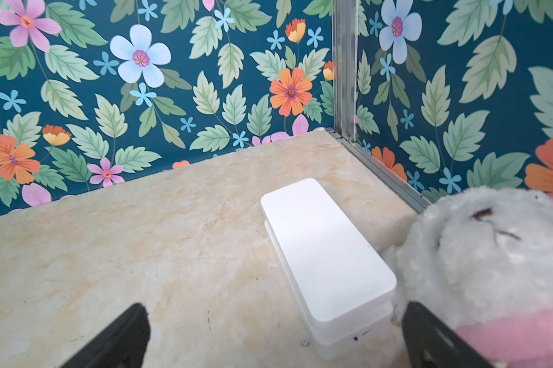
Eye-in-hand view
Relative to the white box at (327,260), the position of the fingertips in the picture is lower.
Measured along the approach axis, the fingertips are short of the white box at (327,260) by 95 millimeters.
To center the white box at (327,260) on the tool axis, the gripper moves 47 millimeters right and 68 millimeters down.
